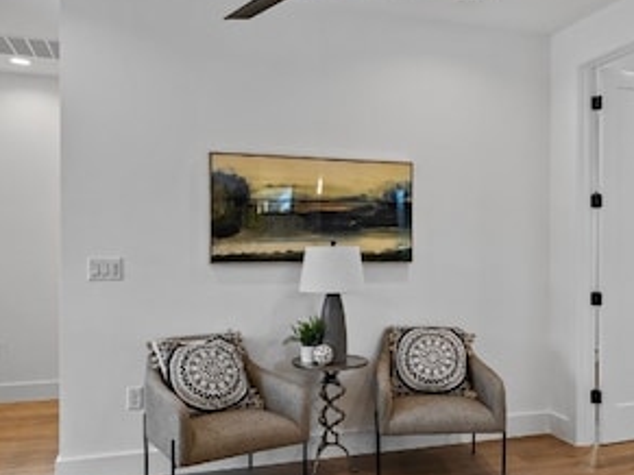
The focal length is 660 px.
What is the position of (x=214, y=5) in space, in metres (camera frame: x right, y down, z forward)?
(-0.57, -1.32, 3.89)

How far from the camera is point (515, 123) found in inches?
172

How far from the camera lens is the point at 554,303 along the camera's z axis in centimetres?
433

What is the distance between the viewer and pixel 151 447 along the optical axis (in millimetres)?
3713

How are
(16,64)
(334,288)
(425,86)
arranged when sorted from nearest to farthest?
(334,288) < (425,86) < (16,64)

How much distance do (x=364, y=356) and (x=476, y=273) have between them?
94cm

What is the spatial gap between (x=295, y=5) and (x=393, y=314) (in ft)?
6.41

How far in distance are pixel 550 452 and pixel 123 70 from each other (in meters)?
3.37

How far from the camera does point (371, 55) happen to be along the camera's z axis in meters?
4.13

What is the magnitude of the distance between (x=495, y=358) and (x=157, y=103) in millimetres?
2622

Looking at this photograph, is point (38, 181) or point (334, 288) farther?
point (38, 181)

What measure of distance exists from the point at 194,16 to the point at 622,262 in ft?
9.95

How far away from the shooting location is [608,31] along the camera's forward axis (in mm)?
3844

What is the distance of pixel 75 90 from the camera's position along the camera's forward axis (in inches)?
146

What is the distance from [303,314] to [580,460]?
187cm

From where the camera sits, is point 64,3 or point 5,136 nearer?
point 64,3

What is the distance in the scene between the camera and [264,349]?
3911mm

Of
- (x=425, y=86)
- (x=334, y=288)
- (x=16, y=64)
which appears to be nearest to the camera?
(x=334, y=288)

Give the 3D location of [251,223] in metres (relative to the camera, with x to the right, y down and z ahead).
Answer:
(-0.36, -0.08, 3.90)

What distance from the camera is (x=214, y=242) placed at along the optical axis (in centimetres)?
385

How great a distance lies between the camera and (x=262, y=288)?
12.9ft

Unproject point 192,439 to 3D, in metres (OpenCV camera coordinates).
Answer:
(-0.55, 0.92, 3.03)

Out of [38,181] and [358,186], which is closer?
[358,186]
